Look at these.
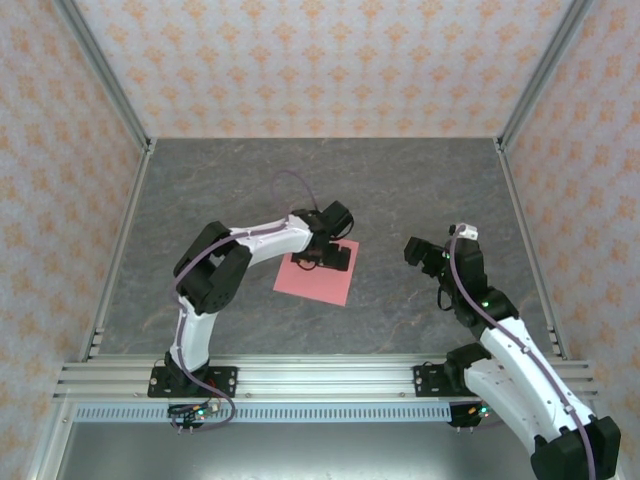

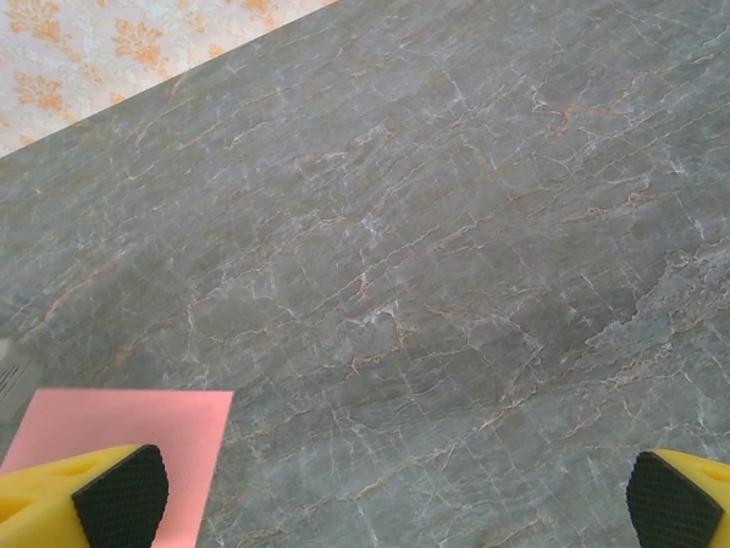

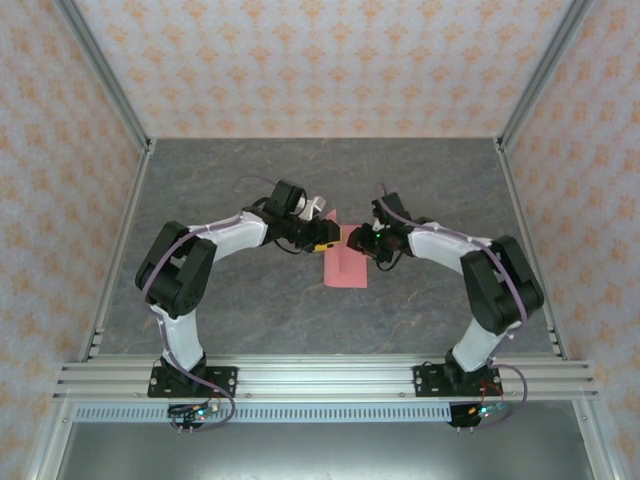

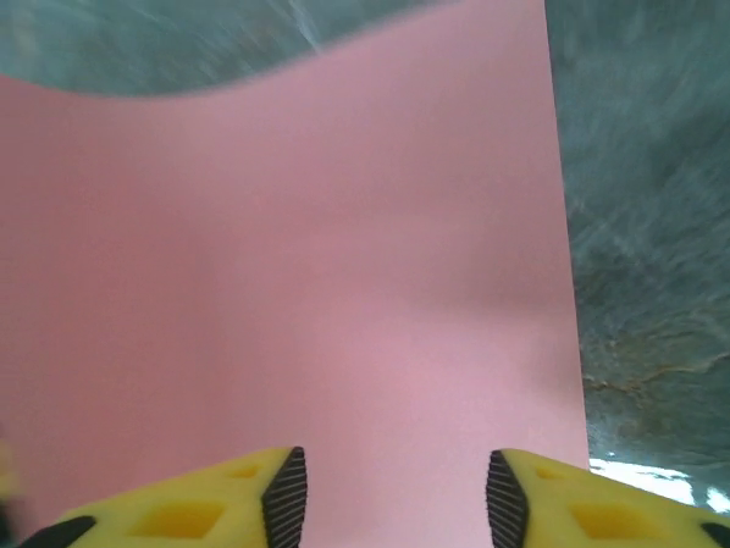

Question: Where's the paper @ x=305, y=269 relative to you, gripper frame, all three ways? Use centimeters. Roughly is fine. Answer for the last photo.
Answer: 3 centimetres left, then 2 centimetres up, then 6 centimetres forward.

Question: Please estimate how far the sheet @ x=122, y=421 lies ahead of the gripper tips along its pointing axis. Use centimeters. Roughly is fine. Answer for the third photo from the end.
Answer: 18 centimetres.

